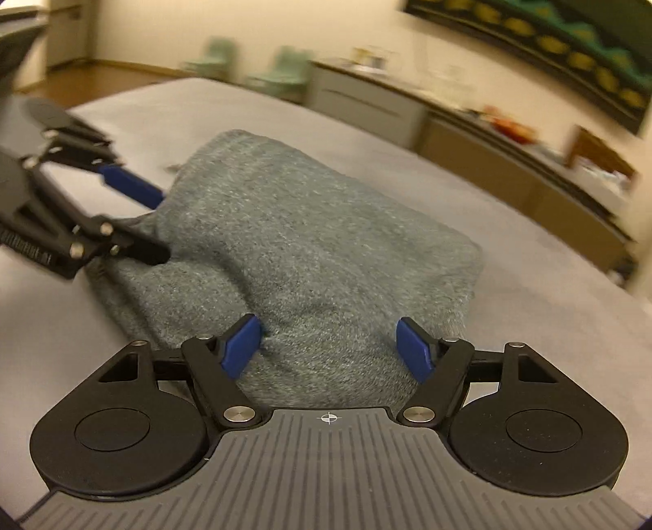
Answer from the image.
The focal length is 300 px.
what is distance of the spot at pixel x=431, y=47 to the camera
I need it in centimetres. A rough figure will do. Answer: 118cm or so.
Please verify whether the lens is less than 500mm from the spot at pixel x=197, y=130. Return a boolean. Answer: True
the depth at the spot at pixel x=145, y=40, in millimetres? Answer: About 2015mm from the camera.
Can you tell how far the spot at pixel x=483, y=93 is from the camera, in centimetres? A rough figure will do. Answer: Around 117cm.
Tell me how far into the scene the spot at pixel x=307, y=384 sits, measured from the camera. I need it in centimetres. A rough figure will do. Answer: Roughly 13cm from the viewpoint.
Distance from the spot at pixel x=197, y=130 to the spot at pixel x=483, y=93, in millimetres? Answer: Close to 1387mm.
